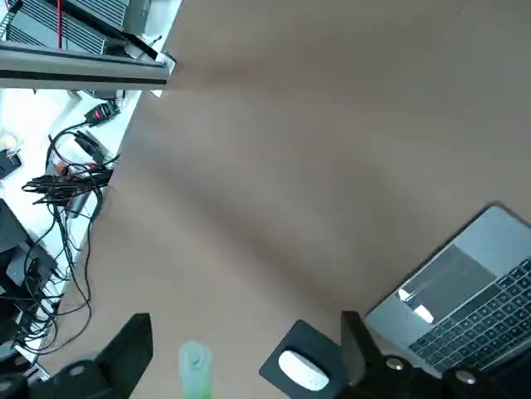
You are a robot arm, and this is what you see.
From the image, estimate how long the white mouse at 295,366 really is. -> approximately 11.4cm
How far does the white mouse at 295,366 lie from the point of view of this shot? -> approximately 71.0cm
